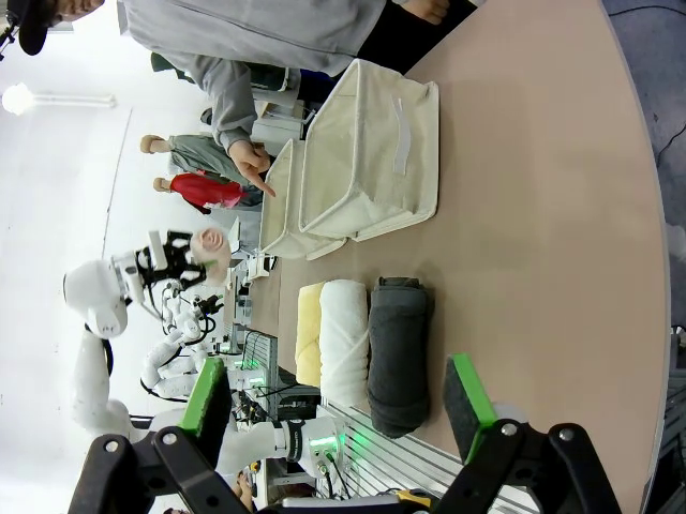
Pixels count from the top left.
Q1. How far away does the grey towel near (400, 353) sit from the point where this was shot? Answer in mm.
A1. 479

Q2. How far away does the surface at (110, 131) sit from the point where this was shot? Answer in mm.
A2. 4975

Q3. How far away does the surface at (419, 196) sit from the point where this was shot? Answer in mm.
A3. 524

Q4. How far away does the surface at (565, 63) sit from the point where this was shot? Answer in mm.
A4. 321

